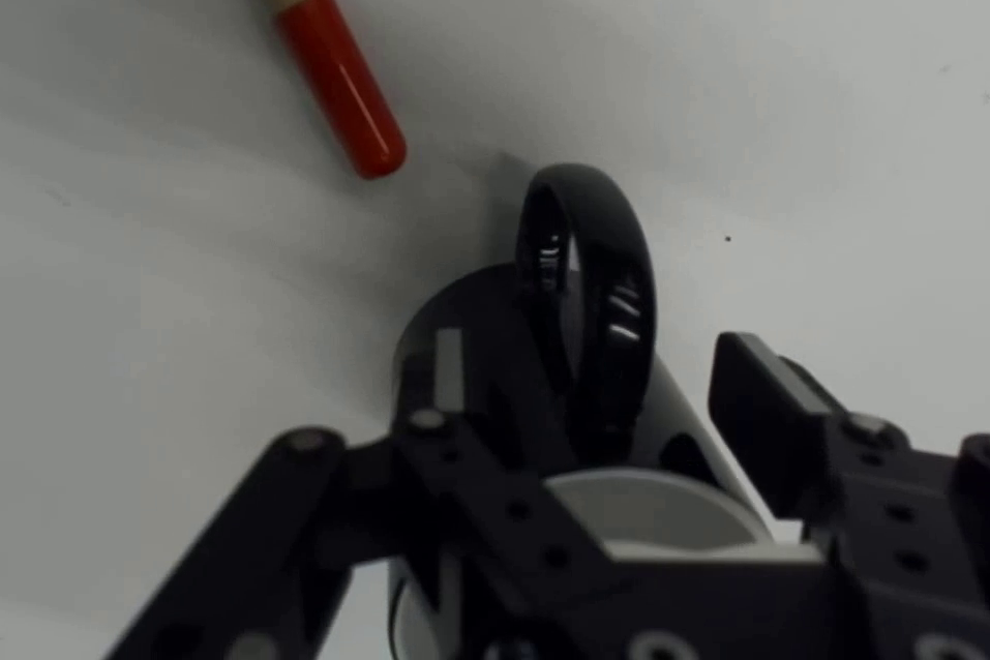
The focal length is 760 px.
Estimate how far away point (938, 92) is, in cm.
22.3
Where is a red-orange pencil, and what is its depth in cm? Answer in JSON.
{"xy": [310, 20], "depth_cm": 19.8}
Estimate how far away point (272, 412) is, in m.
0.27
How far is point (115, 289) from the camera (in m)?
0.25
